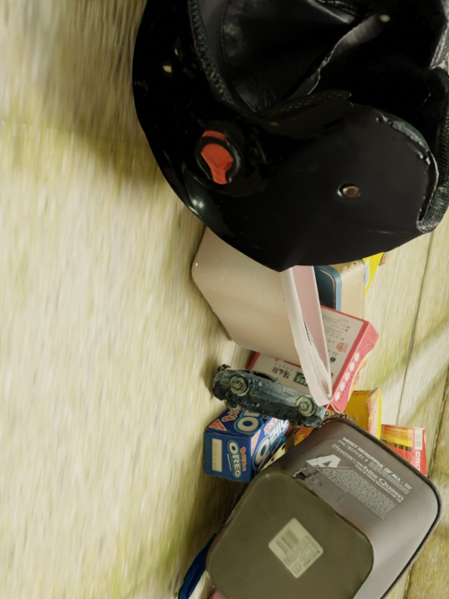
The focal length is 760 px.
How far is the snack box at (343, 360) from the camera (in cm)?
87.0
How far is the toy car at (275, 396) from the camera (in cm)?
78.7
